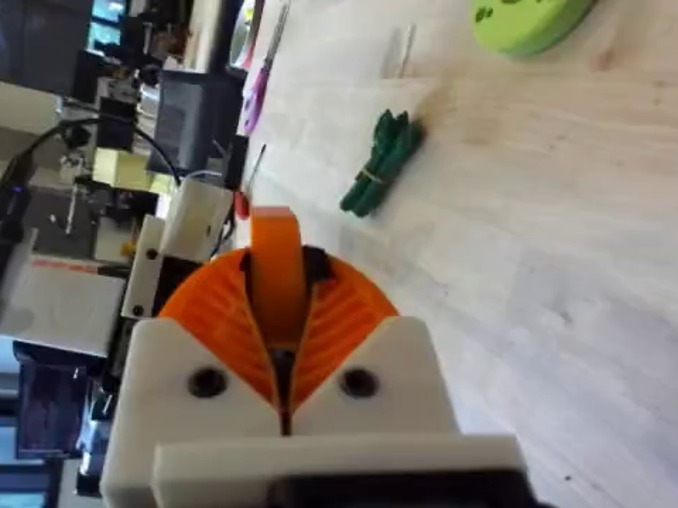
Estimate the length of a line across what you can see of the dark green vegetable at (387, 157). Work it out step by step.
True span: about 9.2 cm
Endpoints: (360, 217), (408, 112)
Span in pixels = sqrt((408 - 360)^2 + (217 - 112)^2) = 115 px
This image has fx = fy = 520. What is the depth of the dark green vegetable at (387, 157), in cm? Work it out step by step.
Depth = focal length * true span / span in pixels = 520 * 9.2 / 115 = 41.6 cm
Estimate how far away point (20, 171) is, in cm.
39.9
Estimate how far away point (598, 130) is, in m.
0.257
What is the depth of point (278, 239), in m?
0.194
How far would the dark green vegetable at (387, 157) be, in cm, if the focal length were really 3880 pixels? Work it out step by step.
Depth = focal length * true span / span in pixels = 3880 * 9.2 / 115 = 310.4 cm
